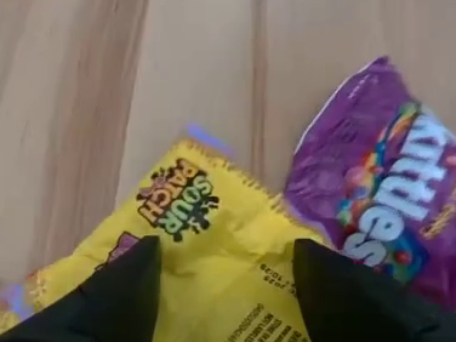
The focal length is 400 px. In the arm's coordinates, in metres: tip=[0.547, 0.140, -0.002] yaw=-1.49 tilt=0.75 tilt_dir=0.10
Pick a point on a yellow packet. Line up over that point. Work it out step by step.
Yellow packet: pixel (214, 266)
Where the gripper would land: (230, 250)
Error right in the image ~ -0.004 m
Error up in the image ~ -0.006 m
Image right, in the arm's axes = (cos(yaw), sin(yaw)) = (cos(-1.49), sin(-1.49)) = (0.081, -0.997)
Image up, in the arm's axes = (-sin(yaw), cos(yaw)) = (0.997, 0.081)
Move = error right * image right + error up * image up = -0.004 * (0.081, -0.997) + (-0.006) * (0.997, 0.081) = (-0.006, 0.004) m
Goal = tip + move = (0.547, 0.140) + (-0.006, 0.004) = (0.541, 0.144) m
Length of the move = sqrt((-0.006)**2 + 0.004**2) = 0.007 m
Lined up before moving (within 0.02 m)? 0.007 < 0.02, so yes
